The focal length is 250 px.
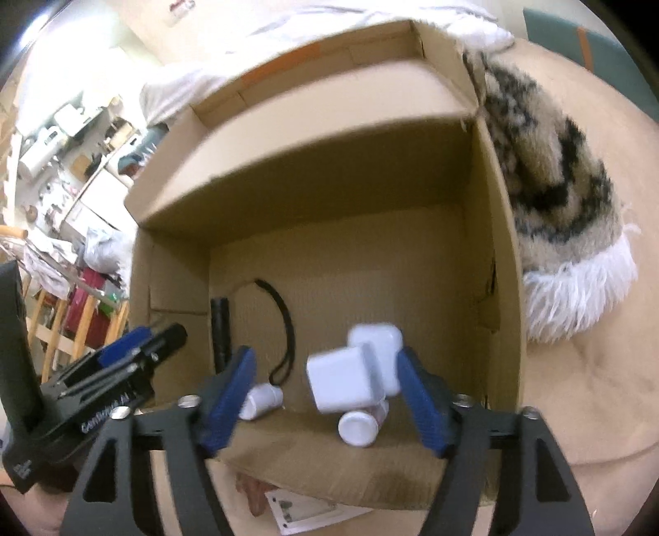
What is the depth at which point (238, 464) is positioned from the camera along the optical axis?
123 millimetres

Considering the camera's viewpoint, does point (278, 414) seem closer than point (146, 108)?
Yes

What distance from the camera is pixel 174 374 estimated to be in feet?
0.711

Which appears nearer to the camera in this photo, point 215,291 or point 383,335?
point 383,335

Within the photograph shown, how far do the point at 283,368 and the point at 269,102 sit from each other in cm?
26.9

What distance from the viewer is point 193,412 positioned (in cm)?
6.4

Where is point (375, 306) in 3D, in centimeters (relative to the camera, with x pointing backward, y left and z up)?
(-19.7, -3.7, -1.7)

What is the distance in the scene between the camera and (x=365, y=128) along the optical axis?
0.342ft

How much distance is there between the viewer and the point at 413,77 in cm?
12.5

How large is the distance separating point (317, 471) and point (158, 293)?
0.213m

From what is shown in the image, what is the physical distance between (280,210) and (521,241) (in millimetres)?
193

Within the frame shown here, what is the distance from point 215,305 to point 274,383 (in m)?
0.101

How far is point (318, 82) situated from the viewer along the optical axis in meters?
0.190

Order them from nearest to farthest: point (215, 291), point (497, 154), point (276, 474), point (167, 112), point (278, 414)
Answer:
point (276, 474), point (497, 154), point (278, 414), point (215, 291), point (167, 112)

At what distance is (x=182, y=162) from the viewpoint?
0.759ft

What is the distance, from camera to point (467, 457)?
0.148ft

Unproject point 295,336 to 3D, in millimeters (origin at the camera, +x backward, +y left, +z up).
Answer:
(-223, 29, -45)

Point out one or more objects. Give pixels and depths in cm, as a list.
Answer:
- blurred white block (344, 382): 16.1 cm
